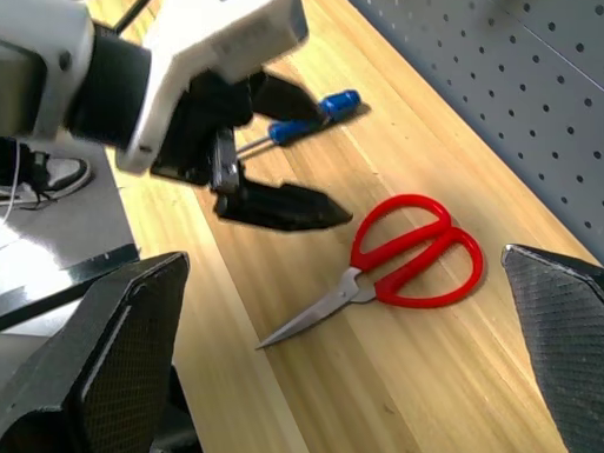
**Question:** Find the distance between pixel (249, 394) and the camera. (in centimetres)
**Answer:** 28.5 centimetres

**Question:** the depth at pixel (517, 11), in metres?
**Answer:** 0.327 metres

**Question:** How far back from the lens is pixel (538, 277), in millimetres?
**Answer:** 89 millimetres

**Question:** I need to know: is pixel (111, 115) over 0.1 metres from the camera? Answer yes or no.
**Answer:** yes

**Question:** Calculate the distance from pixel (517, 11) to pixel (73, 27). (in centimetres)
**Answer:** 30.1 centimetres

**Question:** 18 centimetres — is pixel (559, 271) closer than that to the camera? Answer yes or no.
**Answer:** yes

